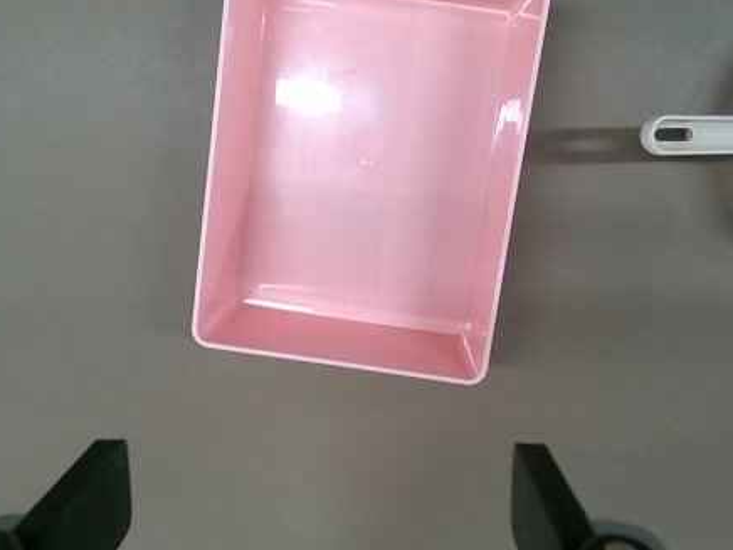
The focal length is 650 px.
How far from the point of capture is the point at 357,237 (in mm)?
608

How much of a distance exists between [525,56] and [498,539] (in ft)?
1.519

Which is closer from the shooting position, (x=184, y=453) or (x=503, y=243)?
(x=503, y=243)

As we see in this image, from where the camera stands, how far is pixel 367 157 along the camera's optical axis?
1.946 ft

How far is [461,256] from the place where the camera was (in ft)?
1.993

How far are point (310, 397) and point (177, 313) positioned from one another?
0.498ft

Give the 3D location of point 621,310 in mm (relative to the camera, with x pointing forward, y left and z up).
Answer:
(615, -239, -33)

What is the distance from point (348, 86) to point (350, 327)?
8.64 inches

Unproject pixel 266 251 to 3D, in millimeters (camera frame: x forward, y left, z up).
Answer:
(615, 94, 23)

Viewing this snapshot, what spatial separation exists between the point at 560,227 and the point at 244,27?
0.331 m

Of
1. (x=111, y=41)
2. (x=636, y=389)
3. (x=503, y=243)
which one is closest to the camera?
(x=503, y=243)

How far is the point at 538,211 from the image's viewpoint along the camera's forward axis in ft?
1.964

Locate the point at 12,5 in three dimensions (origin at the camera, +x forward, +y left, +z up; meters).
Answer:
(0.577, 0.325, 0.247)

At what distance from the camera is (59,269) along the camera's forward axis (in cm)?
62.5

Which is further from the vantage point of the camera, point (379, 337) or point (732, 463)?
point (732, 463)

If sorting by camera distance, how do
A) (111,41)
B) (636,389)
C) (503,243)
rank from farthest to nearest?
(636,389), (111,41), (503,243)

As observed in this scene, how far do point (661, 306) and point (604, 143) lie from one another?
0.535 ft

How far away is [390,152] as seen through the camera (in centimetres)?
59.2

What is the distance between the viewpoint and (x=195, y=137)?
1.952 feet

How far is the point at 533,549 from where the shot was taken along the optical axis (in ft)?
0.447

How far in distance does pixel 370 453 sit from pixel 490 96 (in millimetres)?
359

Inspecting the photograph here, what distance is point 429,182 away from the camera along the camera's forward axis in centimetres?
59.5
